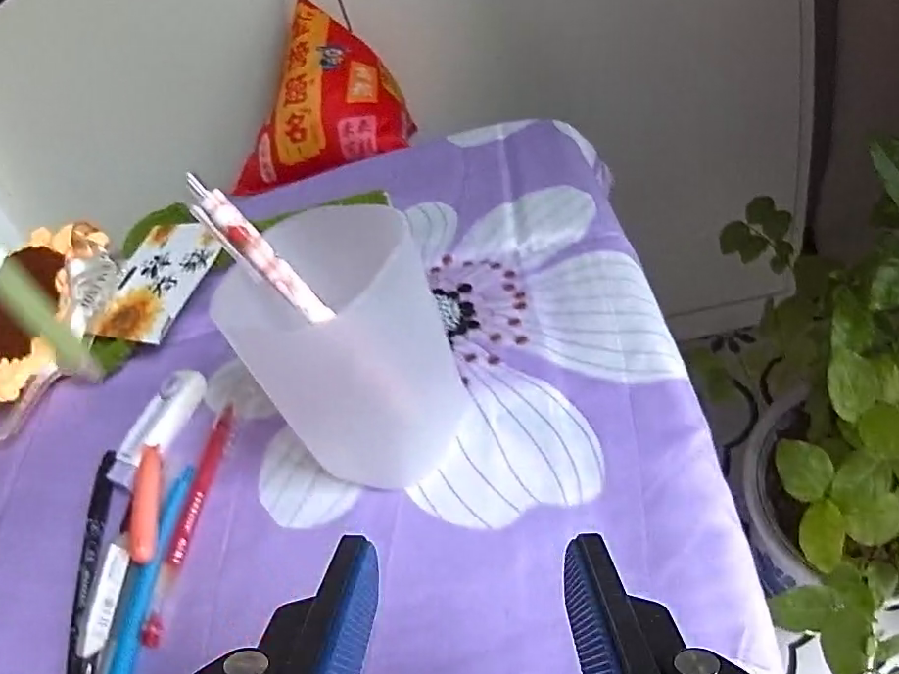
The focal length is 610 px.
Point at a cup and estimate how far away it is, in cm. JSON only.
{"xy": [346, 353], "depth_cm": 18.8}
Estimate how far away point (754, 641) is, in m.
0.170
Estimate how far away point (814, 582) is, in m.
0.453
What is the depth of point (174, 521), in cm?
25.4
